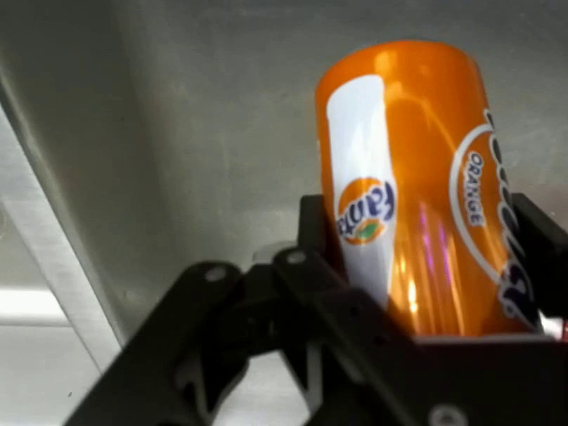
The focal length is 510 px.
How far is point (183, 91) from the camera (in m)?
0.322
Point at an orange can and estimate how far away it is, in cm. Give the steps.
Position in the image: (420, 138)
Edge pixels: (328, 218), (506, 176)
Size in pixels = √((506 − 328)² + (218 − 176)²) = 183 px
Physical size ≈ 5.2 cm
Depth = focal length × physical size / size in pixels = 510 × 5.2 / 183 = 14.5 cm
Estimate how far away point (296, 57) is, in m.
0.309
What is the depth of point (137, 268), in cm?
31.6
